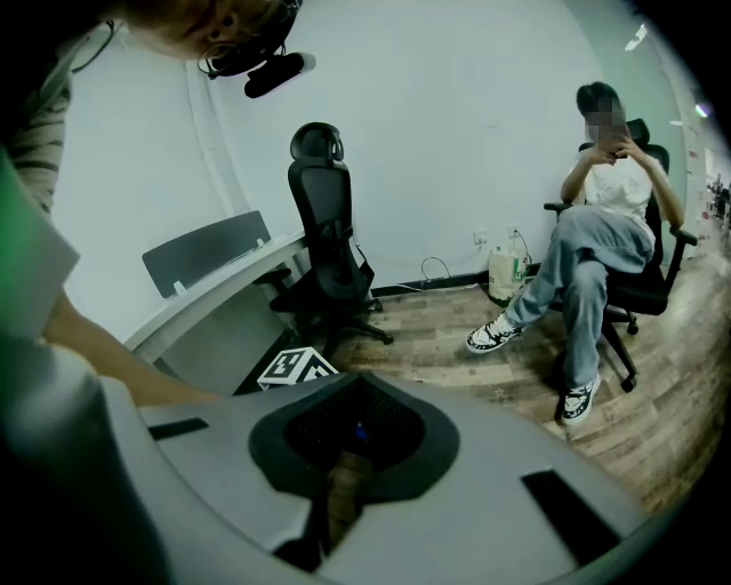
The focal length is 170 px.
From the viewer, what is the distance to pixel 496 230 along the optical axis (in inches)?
38.28

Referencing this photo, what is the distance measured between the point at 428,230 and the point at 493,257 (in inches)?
18.04

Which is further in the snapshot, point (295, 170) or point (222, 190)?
point (222, 190)

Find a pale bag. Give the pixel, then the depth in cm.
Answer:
[503,274], 85.9 cm

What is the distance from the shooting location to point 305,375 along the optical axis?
20.0cm

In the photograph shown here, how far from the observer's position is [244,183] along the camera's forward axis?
3.332 feet

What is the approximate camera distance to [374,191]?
1.049 m

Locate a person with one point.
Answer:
[607,217]

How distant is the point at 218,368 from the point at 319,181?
1181 mm

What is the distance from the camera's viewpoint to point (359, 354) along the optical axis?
3.327ft

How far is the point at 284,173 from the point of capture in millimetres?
1035

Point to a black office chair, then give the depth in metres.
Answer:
(328,234), 0.761 metres

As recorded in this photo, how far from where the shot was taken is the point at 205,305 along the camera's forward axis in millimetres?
337

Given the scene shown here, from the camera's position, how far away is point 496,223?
949 mm

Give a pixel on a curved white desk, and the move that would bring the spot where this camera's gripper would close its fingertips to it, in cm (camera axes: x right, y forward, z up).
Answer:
(217, 293), offset (-36.1, 26.0, 4.6)

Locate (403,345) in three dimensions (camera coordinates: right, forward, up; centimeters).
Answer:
(24.4, 96.4, -32.3)

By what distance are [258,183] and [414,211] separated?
1.171 metres

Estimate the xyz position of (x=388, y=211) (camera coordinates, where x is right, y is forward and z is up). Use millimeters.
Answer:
(183, 1103, 529)

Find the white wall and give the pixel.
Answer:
[458, 126]

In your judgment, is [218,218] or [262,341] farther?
[262,341]

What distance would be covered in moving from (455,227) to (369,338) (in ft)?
3.090

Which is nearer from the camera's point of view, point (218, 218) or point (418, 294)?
point (218, 218)
